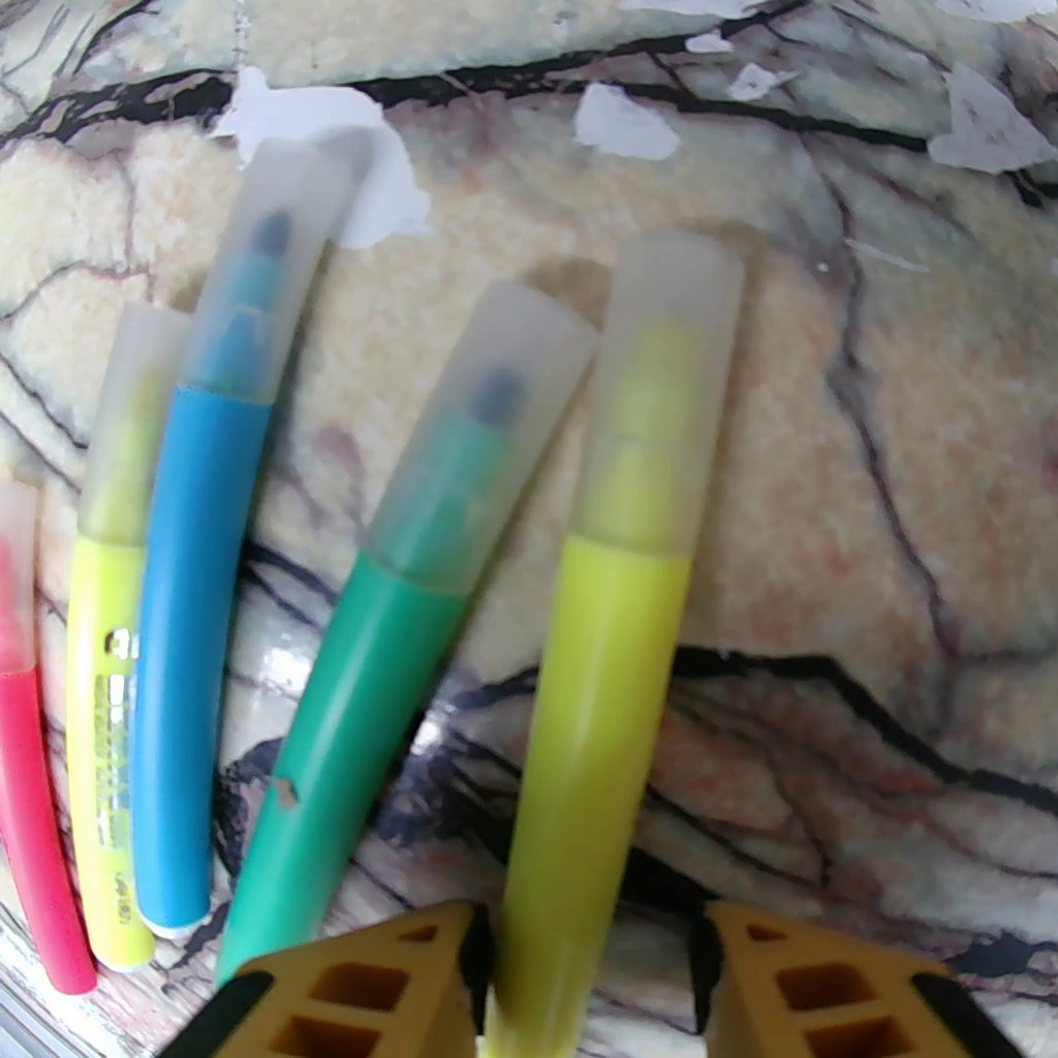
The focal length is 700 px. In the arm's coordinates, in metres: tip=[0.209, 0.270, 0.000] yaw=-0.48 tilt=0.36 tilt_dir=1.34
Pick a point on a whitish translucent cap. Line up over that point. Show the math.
Whitish translucent cap: pixel (658, 387)
Going straight down, the gripper lands at: (610, 880)
Gap right in the picture ~ 0.006 m
Gap up in the picture ~ 0.066 m
Picture right, in the arm's axes = (cos(yaw), sin(yaw)) = (cos(-0.48), sin(-0.48)) = (0.887, -0.462)
Picture up, in the arm's axes = (-sin(yaw), cos(yaw)) = (0.462, 0.887)
Move = gap right * picture right + gap up * picture up = 0.006 * (0.887, -0.462) + 0.066 * (0.462, 0.887) = (0.036, 0.056) m
Goal = tip + move = (0.209, 0.270) + (0.036, 0.056) = (0.245, 0.326) m
Distance to move = sqrt(0.036**2 + 0.056**2) = 0.067 m
Lined up already (within 0.02 m)? 0.067 >= 0.02, so no
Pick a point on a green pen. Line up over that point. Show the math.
Green pen: pixel (507, 383)
Going straight down, the gripper lands at: (610, 880)
Gap right in the picture ~ -0.013 m
Gap up in the picture ~ 0.068 m
Picture right, in the arm's axes = (cos(yaw), sin(yaw)) = (cos(-0.48), sin(-0.48)) = (0.887, -0.462)
Picture up, in the arm's axes = (-sin(yaw), cos(yaw)) = (0.462, 0.887)
Move = gap right * picture right + gap up * picture up = -0.013 * (0.887, -0.462) + 0.068 * (0.462, 0.887) = (0.020, 0.066) m
Goal = tip + move = (0.209, 0.270) + (0.020, 0.066) = (0.229, 0.336) m
Distance to move = sqrt(0.020**2 + 0.066**2) = 0.069 m
Lined up already (within 0.02 m)? 0.069 >= 0.02, so no
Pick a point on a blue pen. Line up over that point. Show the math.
Blue pen: pixel (296, 192)
Going straight down, the gripper lands at: (610, 880)
Gap right in the picture ~ -0.044 m
Gap up in the picture ~ 0.098 m
Picture right, in the arm's axes = (cos(yaw), sin(yaw)) = (cos(-0.48), sin(-0.48)) = (0.887, -0.462)
Picture up, in the arm's axes = (-sin(yaw), cos(yaw)) = (0.462, 0.887)
Move = gap right * picture right + gap up * picture up = -0.044 * (0.887, -0.462) + 0.098 * (0.462, 0.887) = (0.006, 0.107) m
Goal = tip + move = (0.209, 0.270) + (0.006, 0.107) = (0.215, 0.377) m
Distance to move = sqrt(0.006**2 + 0.107**2) = 0.107 m
Lined up already (within 0.02 m)? 0.107 >= 0.02, so no
